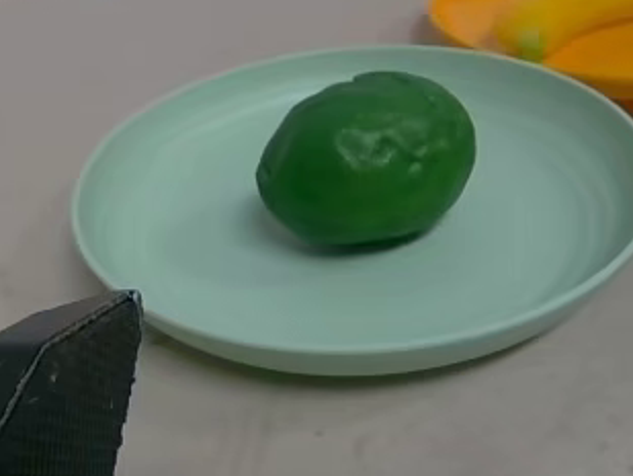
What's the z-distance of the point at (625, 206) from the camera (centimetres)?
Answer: 25.1 cm
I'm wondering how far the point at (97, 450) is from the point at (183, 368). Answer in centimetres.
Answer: 13.5 cm
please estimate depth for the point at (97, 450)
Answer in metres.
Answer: 0.088 m
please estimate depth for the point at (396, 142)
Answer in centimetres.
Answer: 24.2 cm
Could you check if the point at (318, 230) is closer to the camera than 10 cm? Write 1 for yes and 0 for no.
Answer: 0
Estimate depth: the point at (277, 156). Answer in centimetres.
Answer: 24.8 cm
